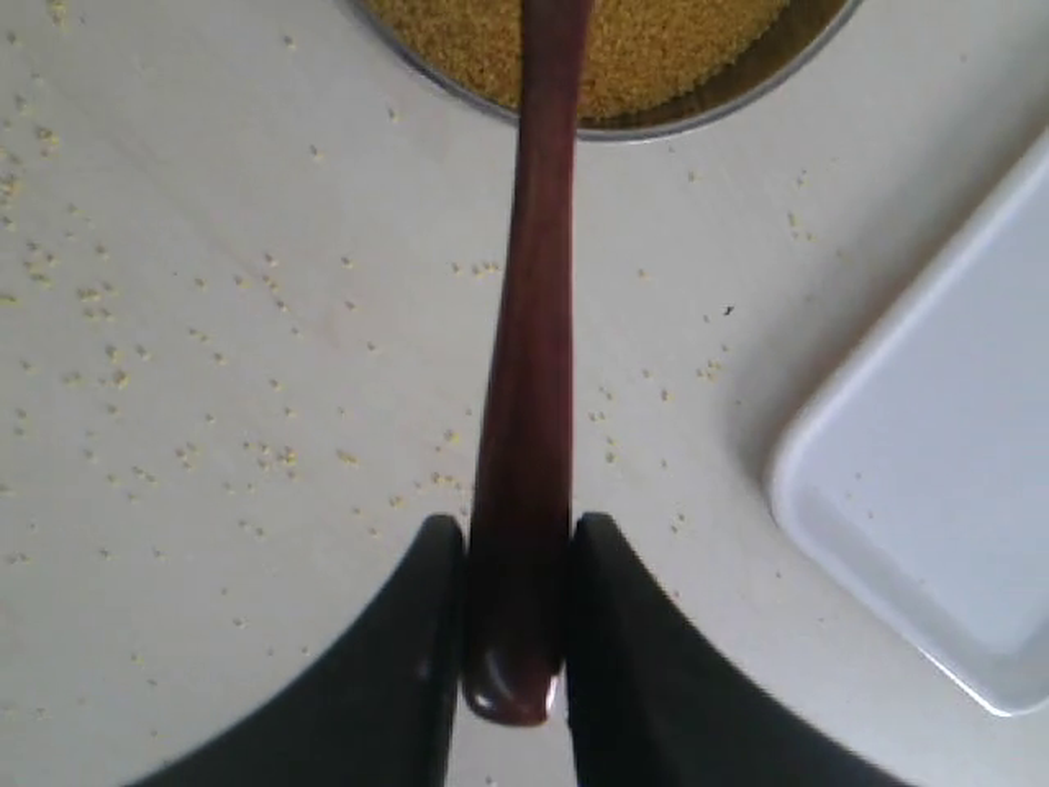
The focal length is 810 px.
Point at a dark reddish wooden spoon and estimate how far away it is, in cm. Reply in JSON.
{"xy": [522, 500], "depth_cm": 10.7}
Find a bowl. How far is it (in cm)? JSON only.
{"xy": [807, 23], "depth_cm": 18.0}
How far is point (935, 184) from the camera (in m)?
0.269
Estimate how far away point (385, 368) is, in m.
0.238
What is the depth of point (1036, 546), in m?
0.327
